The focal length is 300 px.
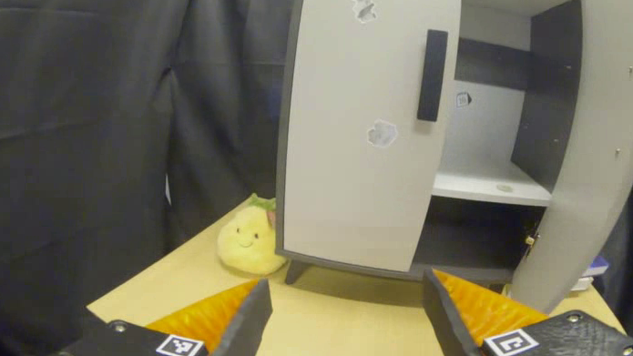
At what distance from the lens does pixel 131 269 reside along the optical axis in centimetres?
96.1

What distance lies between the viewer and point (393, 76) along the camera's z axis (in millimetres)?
415

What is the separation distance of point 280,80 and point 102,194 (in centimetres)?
79.5

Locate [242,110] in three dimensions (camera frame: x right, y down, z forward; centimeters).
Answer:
(-28.5, -28.2, 105.2)

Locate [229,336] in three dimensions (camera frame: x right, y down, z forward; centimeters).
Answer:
(-3.7, 7.5, 9.9)

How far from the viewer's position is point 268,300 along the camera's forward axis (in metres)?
0.157

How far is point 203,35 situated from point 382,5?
2.794ft

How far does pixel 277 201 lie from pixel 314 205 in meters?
0.076

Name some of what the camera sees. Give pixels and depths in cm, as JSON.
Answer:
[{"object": "yellow plush toy", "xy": [250, 240], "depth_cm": 67.7}, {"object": "tall grey double-door shoe cabinet", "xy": [399, 78], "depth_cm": 41.4}]

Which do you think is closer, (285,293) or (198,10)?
(285,293)

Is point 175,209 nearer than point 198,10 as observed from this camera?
No

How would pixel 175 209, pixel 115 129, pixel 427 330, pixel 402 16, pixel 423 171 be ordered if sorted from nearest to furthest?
pixel 402 16
pixel 423 171
pixel 427 330
pixel 115 129
pixel 175 209

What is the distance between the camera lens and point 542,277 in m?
0.409

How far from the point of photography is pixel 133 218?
0.951 metres

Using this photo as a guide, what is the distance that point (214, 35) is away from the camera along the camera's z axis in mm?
939

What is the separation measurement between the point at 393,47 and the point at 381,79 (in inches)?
2.45

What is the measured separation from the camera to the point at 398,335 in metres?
0.525

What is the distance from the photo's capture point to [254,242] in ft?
2.220
